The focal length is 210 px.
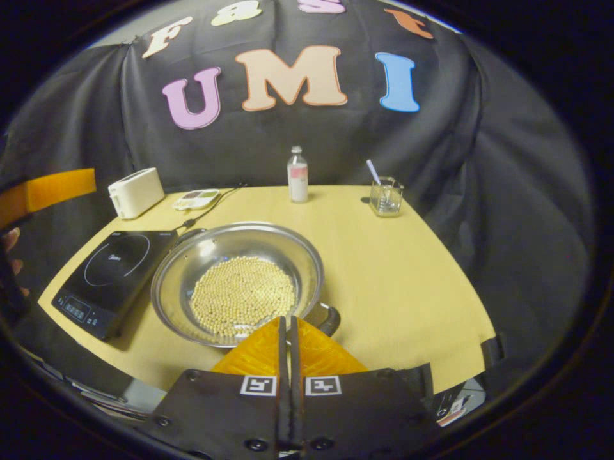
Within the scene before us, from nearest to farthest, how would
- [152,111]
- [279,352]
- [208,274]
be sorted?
[279,352] < [208,274] < [152,111]

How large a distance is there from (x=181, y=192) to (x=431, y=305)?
987mm

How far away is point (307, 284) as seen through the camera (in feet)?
1.062

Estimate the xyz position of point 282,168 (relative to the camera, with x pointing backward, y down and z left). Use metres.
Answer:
(-0.774, -0.276, 0.093)

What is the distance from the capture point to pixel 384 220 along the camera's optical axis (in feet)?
1.852

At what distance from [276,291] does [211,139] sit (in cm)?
72.2

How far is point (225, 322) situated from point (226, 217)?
39.4 cm

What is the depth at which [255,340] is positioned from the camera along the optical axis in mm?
102

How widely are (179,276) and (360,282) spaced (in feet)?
1.128

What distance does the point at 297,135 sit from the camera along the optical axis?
68.9 centimetres

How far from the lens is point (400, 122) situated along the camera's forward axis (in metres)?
0.623

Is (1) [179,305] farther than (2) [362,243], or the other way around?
(2) [362,243]

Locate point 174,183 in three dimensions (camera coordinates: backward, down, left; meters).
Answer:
(-0.804, -0.257, 0.620)

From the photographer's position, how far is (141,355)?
19.1cm

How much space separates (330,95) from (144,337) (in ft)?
3.021

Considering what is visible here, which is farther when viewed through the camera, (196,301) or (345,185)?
(345,185)

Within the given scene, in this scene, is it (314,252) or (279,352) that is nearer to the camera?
(279,352)

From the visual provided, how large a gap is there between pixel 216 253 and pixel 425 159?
0.830 m

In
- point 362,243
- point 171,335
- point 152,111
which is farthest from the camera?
point 152,111

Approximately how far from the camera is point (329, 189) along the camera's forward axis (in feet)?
2.505

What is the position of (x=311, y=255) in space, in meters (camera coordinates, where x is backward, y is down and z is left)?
(-0.338, 0.047, -0.008)

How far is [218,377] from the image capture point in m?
0.059

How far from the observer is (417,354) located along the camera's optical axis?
0.226 meters
